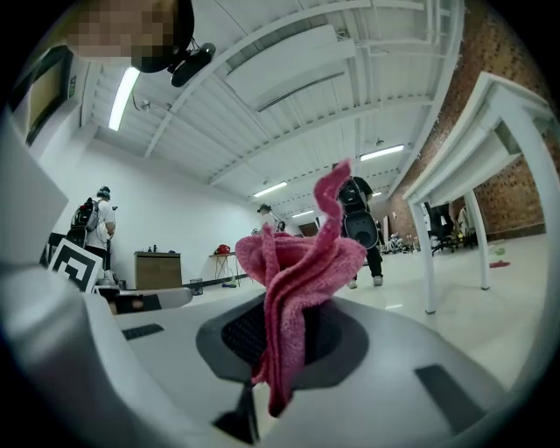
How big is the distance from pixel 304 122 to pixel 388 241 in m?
4.478

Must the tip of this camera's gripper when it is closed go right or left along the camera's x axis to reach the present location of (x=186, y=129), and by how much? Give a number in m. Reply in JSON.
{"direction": "left", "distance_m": 1.800}

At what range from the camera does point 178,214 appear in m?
2.585

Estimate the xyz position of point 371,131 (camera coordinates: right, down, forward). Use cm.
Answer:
(204.1, -217.5, 236.2)

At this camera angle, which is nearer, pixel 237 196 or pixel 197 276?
pixel 197 276

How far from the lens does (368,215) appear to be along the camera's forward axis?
4.251ft

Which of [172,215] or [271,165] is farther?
[271,165]

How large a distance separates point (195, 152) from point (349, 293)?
3773 millimetres

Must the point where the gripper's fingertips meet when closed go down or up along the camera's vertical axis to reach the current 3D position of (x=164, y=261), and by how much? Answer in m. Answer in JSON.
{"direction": "down", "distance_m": 0.559}

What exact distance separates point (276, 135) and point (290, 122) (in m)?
0.423

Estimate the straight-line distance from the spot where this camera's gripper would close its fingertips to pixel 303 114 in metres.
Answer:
2.877

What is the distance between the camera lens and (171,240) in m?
2.328

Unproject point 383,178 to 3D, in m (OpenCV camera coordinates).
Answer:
(4.109, -1.904, 4.520)

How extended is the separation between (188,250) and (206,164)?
2.134 metres

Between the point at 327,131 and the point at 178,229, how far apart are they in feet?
12.870

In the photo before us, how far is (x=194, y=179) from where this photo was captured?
3089 millimetres

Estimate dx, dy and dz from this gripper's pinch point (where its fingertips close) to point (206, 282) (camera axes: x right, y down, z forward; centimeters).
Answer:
(-184.8, 132.9, 270.7)

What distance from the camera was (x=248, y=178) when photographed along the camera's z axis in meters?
3.796

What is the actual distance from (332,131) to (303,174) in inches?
66.64

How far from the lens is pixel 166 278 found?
5.668ft

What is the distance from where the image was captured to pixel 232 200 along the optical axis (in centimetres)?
422.6

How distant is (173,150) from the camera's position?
7.050 ft

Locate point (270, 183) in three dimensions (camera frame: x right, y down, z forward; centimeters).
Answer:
(-41.6, -138.6, 424.8)

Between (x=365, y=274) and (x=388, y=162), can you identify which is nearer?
(x=365, y=274)

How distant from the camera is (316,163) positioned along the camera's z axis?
3.489 metres
